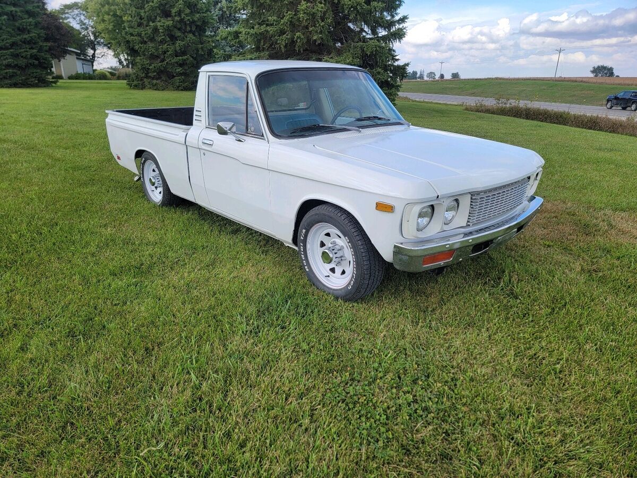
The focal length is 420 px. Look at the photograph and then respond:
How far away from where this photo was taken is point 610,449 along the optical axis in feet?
7.13

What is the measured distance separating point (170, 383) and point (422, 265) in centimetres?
179

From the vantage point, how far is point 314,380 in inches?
102

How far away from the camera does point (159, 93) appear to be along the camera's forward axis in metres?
27.8

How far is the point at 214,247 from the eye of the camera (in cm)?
434

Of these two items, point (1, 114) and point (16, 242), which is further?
point (1, 114)

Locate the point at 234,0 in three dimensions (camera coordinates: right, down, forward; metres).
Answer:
(-3.83, -10.85, 19.19)

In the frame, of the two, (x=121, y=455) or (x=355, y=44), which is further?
(x=355, y=44)

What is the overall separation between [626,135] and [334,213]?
1604 cm

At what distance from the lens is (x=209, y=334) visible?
299 centimetres

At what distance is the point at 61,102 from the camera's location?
59.3 feet

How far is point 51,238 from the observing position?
4.41 metres

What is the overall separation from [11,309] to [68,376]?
1.06 m

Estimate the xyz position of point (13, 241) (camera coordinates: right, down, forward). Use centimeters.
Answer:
(-313, 3, 431)

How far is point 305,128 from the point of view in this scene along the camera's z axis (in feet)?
12.4

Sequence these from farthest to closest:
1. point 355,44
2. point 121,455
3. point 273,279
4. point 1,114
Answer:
point 355,44 → point 1,114 → point 273,279 → point 121,455

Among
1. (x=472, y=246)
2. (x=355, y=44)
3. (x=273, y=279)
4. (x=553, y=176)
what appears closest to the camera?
(x=472, y=246)

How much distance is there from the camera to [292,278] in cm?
378

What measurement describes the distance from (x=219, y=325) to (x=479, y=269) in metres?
2.44

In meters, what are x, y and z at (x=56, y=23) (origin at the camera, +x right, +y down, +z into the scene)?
(-18.40, -15.12, 29.52)

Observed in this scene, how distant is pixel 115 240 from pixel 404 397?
3424 mm

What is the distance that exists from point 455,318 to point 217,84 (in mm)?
3172

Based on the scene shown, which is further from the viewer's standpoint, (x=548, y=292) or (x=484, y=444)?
(x=548, y=292)
